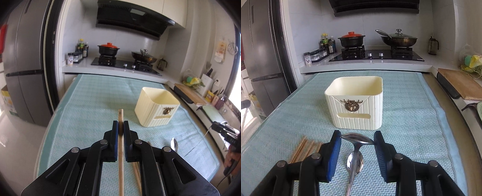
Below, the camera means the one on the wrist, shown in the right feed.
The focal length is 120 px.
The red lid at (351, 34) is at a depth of 0.939 m.
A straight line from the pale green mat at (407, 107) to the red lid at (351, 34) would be 0.818 m long.
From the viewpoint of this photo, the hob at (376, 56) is 0.892 m away.
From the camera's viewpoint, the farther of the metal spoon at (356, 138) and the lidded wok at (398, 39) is the lidded wok.
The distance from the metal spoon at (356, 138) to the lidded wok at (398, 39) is 0.887 m.
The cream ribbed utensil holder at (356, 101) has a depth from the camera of 0.303 m.
